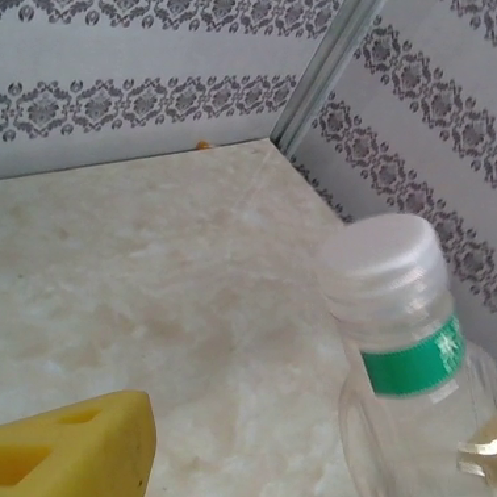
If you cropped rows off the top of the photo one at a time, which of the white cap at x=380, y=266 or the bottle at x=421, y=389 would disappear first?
The white cap
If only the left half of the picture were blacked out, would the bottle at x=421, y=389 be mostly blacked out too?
No
